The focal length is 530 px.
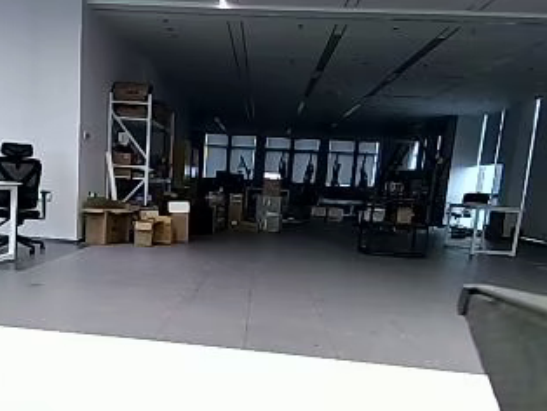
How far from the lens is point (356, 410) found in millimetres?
354

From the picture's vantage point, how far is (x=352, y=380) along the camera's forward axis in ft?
1.33

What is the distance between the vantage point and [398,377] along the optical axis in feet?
1.38

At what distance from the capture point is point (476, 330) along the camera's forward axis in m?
0.10
